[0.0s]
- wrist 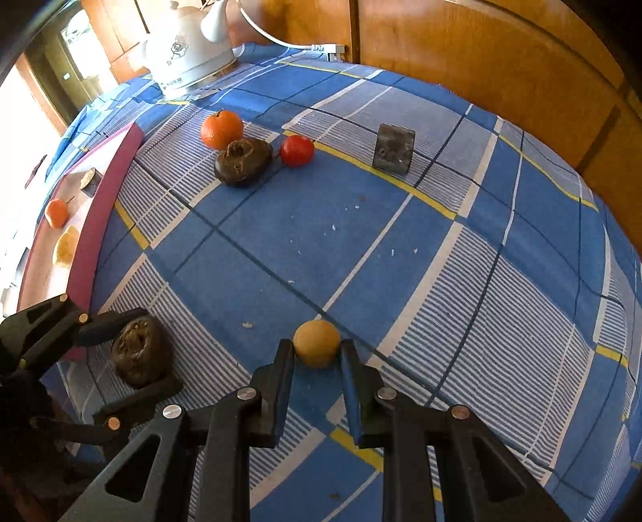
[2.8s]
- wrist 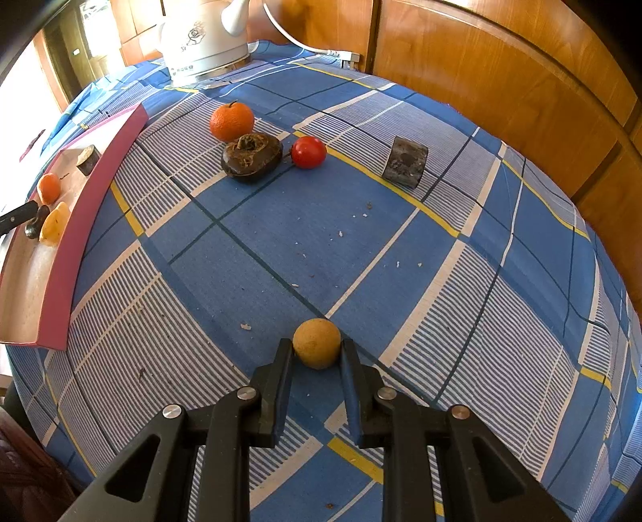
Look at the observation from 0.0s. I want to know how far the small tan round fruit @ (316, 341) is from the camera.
0.111 m
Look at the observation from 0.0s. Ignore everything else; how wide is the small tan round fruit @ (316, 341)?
0.022 m
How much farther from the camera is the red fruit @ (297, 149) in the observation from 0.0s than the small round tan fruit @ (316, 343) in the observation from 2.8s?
0.054 m
